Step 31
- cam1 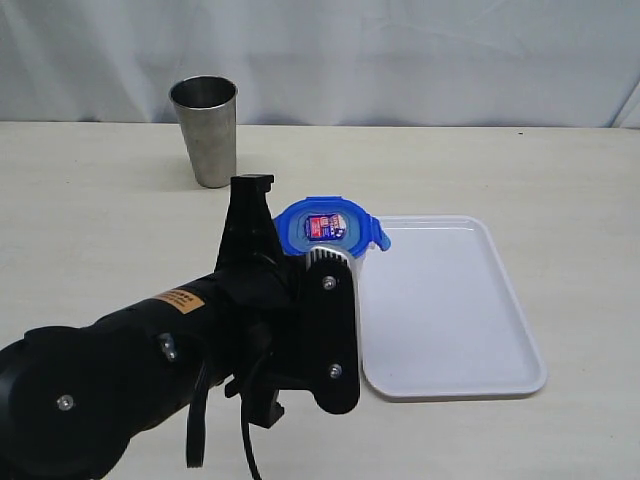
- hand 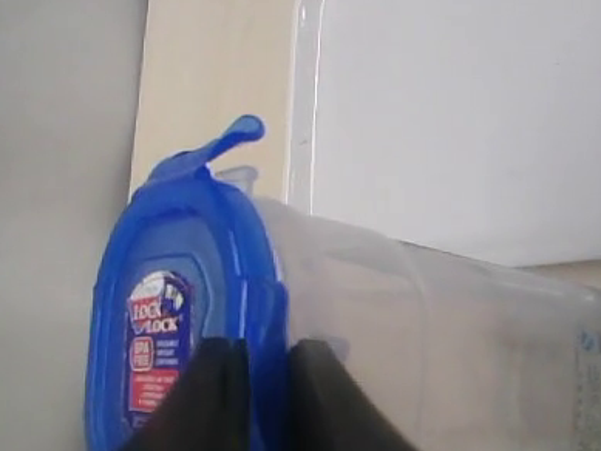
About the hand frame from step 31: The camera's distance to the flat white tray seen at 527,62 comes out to 32.0 cm.
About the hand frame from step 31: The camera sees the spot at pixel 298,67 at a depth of 45.8 cm.
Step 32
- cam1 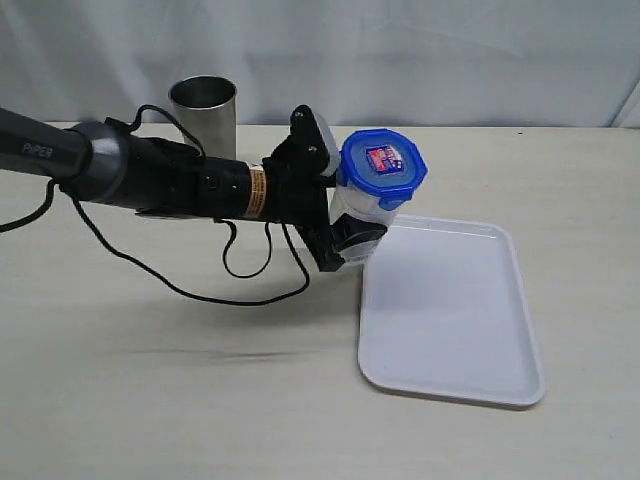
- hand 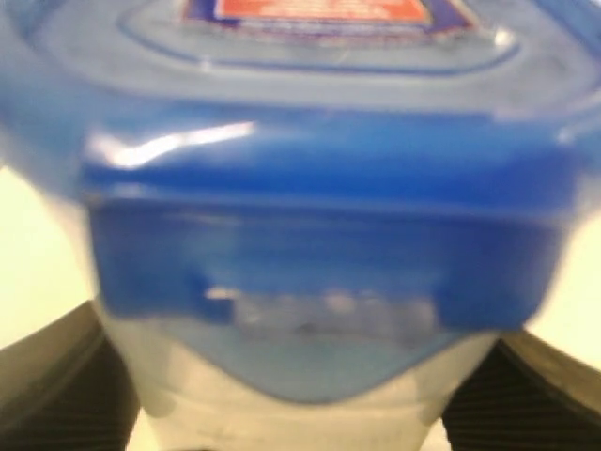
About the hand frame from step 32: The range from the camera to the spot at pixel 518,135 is 26.9 cm.
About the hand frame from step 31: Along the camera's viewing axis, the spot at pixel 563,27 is 30.8 cm out.
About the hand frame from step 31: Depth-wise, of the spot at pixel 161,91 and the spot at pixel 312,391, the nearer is the spot at pixel 312,391.
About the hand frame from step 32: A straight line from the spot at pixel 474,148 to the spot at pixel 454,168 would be 1.8 cm long.
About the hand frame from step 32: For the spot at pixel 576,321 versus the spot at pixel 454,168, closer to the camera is the spot at pixel 576,321.
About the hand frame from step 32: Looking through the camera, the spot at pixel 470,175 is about 25.9 cm away.
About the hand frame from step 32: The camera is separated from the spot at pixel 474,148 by 26.4 cm.
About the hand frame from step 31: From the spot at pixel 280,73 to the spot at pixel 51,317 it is 28.3 cm.
